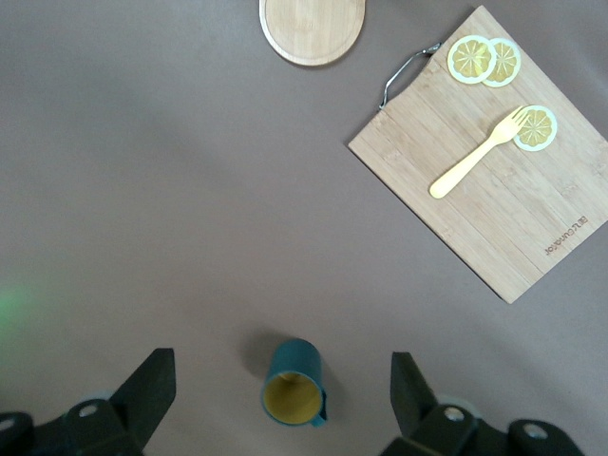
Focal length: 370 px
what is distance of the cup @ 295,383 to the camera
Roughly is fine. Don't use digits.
Fifty-six centimetres.
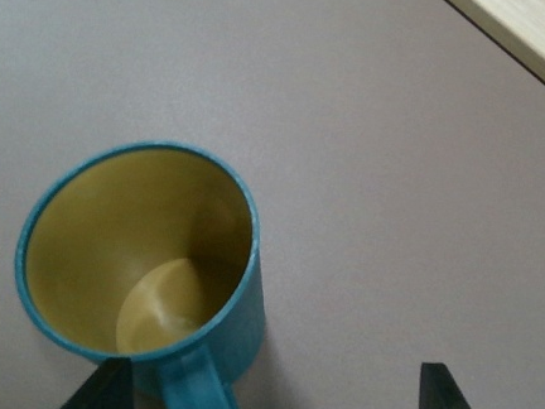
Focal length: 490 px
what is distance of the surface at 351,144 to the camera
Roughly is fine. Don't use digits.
Thirty-one centimetres.
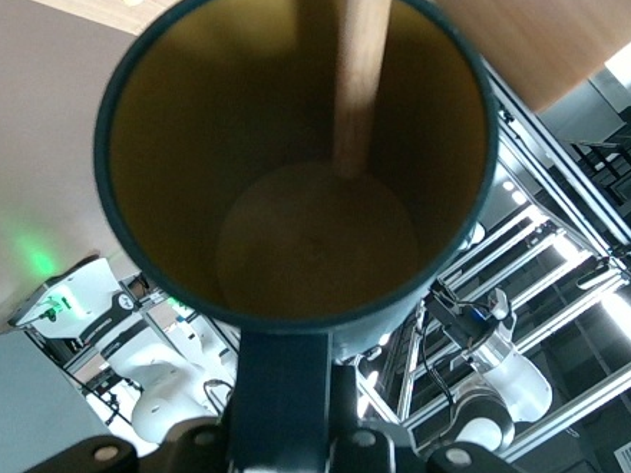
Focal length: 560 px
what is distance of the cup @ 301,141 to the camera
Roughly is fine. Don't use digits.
Eighteen centimetres.
